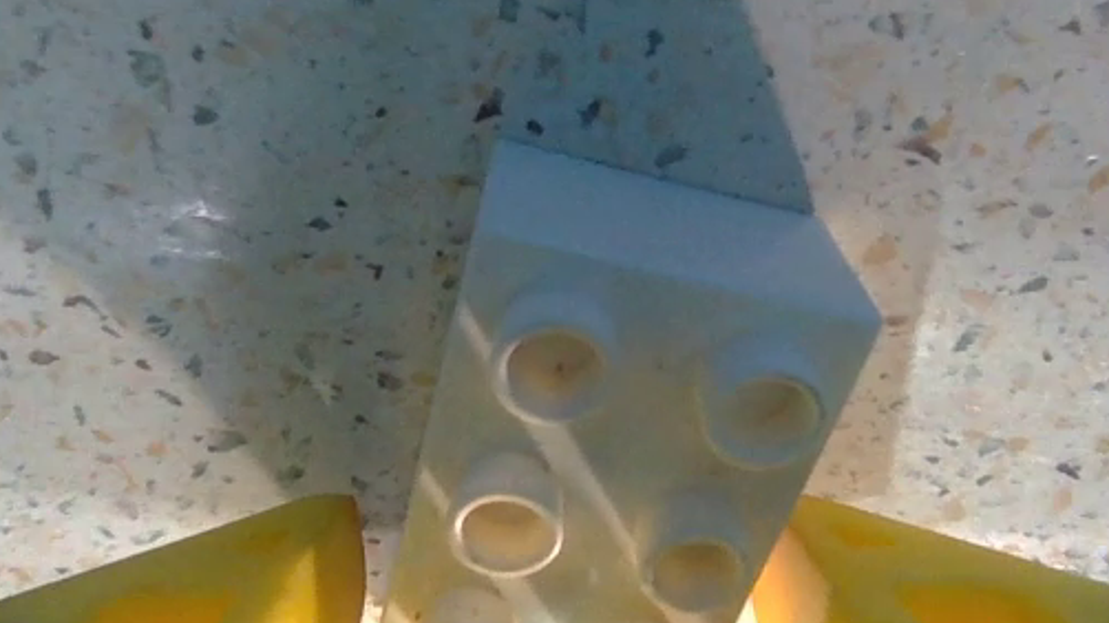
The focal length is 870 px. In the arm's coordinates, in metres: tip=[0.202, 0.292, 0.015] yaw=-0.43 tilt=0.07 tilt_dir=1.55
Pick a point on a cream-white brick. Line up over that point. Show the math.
Cream-white brick: at (619, 431)
Where the gripper would land: (557, 539)
Error right in the picture ≈ 0.006 m
Error up in the picture ≈ 0.026 m
Picture right, in the arm's axes = (cos(yaw), sin(yaw)) = (cos(-0.43), sin(-0.43)) = (0.909, -0.417)
Picture up, in the arm's axes = (-sin(yaw), cos(yaw)) = (0.417, 0.909)
Move = error right × picture right + error up × picture up = 0.006 × (0.909, -0.417) + 0.026 × (0.417, 0.909) = (0.016, 0.021) m
Target = tip + move = (0.202, 0.292) + (0.016, 0.021) = (0.218, 0.313) m
Distance to move = √(0.016² + 0.021²) = 0.026 m
Lined up before moving (within 0.02 m)? 0.026 ≥ 0.02, so no
